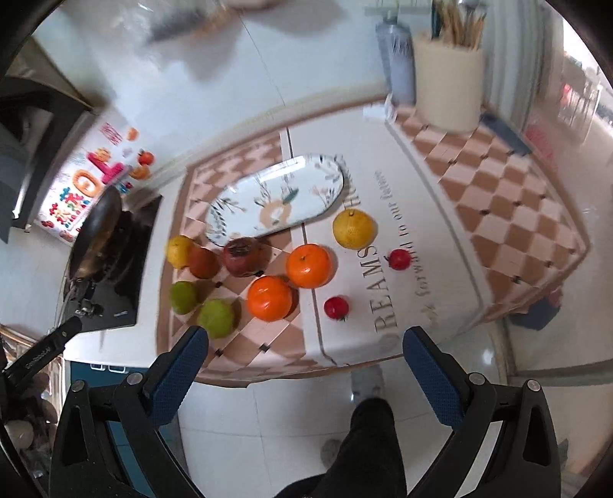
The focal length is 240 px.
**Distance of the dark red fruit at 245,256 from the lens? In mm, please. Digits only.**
327

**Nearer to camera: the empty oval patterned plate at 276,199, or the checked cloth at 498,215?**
checked cloth

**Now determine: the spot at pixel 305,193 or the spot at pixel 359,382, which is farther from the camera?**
spot at pixel 359,382

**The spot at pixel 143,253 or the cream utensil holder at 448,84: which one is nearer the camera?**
cream utensil holder at 448,84

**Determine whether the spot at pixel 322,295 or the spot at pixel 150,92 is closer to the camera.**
spot at pixel 322,295

